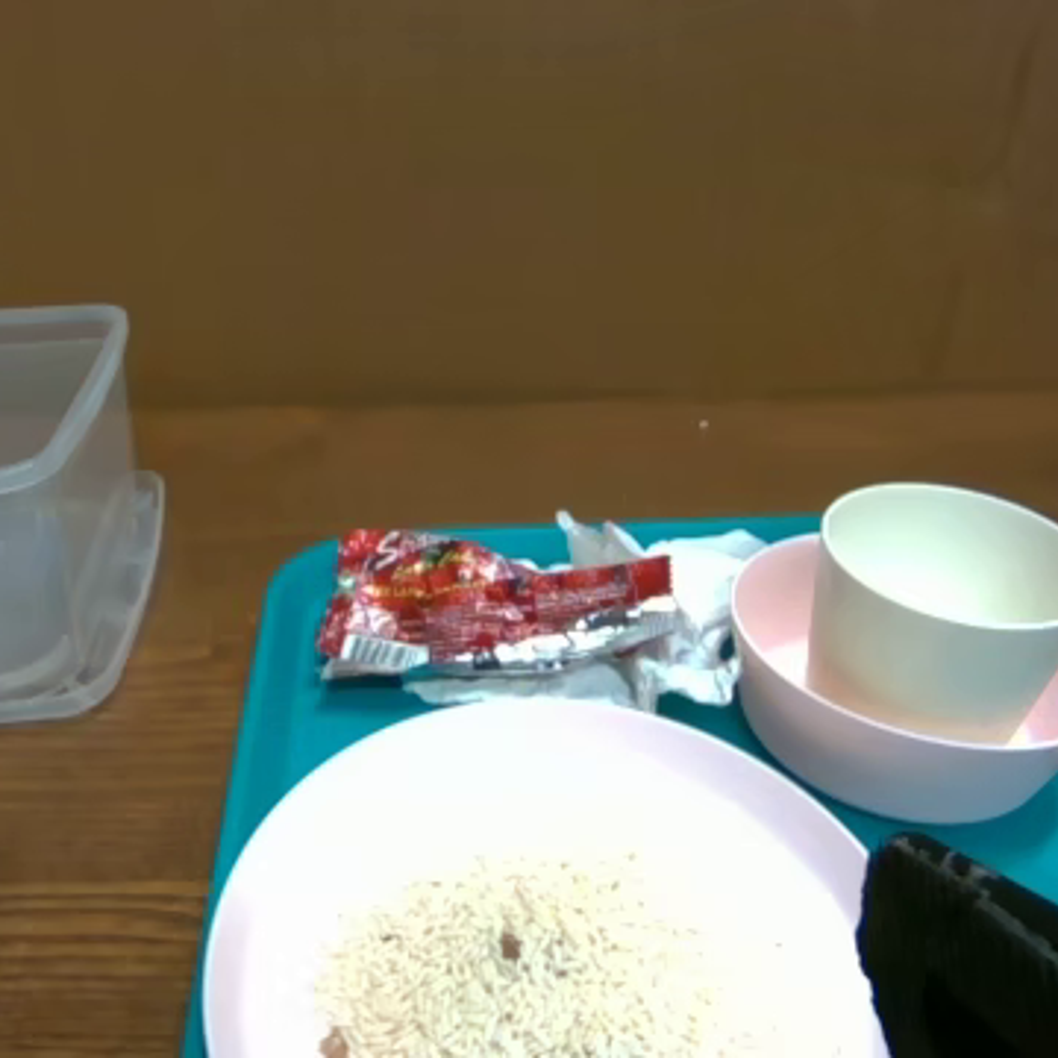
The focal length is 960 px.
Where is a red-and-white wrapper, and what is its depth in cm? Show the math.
Position in the image: (445, 612)
Edge pixels: (329, 604), (670, 598)
Size in the image = √((670 − 329)² + (604 − 598)²) = 341 px
Real size ≈ 12.9 cm
Depth = focal length × real size / size in the image = 960 × 12.9 / 341 = 36.3 cm
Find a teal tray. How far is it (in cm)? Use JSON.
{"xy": [1050, 841], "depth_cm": 29.6}
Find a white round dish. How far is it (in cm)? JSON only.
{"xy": [498, 777], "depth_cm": 30.2}
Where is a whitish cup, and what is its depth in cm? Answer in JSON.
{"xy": [959, 589], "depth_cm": 30.8}
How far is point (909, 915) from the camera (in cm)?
8.7
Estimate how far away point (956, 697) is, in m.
0.272
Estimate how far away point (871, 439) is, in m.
0.552
